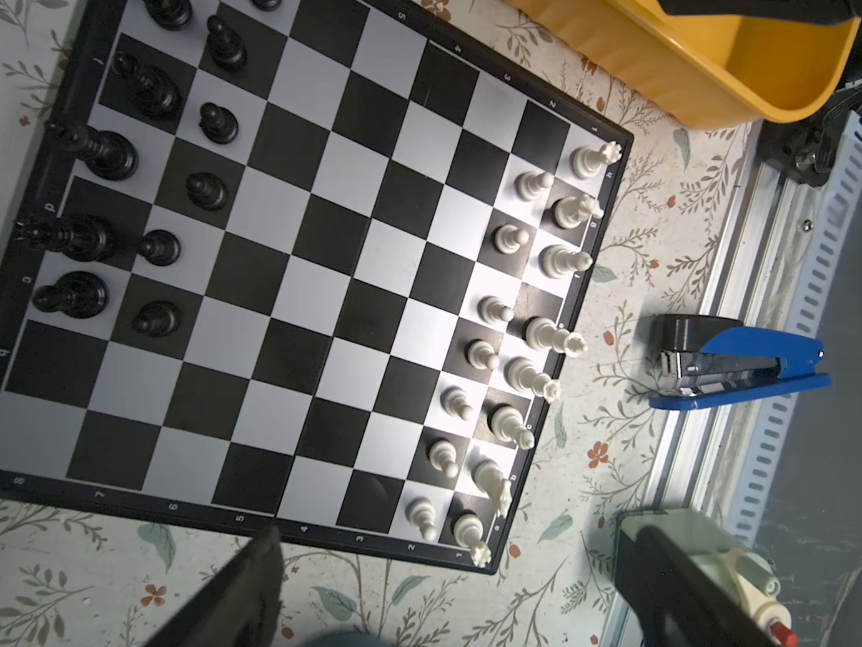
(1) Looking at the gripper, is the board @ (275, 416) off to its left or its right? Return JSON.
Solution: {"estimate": "left"}
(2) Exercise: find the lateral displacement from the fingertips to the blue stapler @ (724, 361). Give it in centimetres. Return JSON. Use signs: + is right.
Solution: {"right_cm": 19.6}
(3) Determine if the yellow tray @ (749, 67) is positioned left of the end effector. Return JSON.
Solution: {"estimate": false}
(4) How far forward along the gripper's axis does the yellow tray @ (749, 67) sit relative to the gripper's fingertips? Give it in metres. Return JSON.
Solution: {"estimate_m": 0.276}
